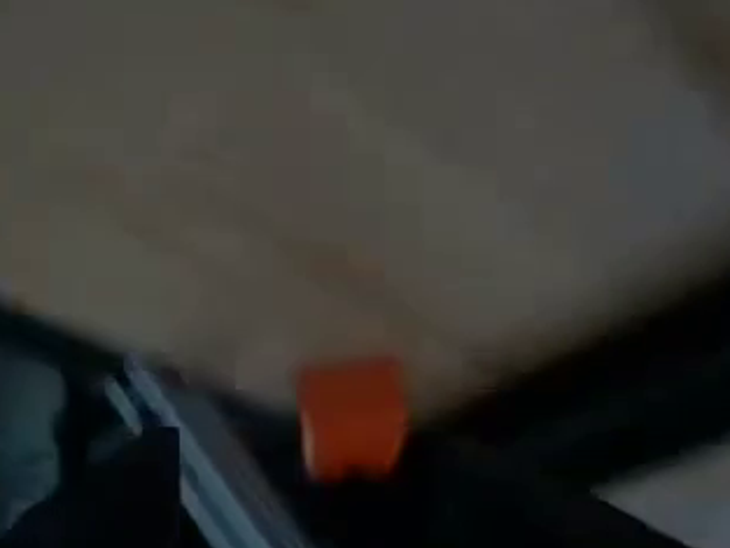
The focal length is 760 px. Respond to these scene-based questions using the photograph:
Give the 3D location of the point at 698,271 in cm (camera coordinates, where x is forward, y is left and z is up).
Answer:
(22.7, -9.0, 0.0)

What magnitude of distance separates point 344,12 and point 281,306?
0.288ft

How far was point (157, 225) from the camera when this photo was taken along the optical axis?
6.82 inches

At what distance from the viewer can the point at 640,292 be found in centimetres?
23.0

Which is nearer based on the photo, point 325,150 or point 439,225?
point 325,150

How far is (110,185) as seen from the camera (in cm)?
16.1

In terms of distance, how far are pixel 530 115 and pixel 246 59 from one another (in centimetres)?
6.2

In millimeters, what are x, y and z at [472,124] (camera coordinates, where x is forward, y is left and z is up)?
(168, -22, 31)

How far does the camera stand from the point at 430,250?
7.83 inches

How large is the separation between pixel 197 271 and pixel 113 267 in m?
0.02

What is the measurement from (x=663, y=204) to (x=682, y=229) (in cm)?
1.3

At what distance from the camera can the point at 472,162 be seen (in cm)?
17.7

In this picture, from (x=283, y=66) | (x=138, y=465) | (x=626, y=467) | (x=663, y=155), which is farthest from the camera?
(x=626, y=467)

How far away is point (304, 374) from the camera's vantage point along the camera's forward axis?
0.23m

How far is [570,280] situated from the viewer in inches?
8.65

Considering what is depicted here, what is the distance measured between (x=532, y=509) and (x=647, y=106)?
0.12 meters

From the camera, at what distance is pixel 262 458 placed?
0.786 feet

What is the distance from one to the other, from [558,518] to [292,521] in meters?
0.17

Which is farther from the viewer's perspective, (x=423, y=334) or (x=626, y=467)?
(x=626, y=467)

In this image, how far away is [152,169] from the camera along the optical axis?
0.524 ft

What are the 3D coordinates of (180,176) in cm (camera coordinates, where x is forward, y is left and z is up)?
(16.3, 4.0, 2.1)

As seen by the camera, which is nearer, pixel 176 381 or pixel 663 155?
pixel 663 155

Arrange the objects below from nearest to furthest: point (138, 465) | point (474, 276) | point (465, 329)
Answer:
1. point (138, 465)
2. point (474, 276)
3. point (465, 329)
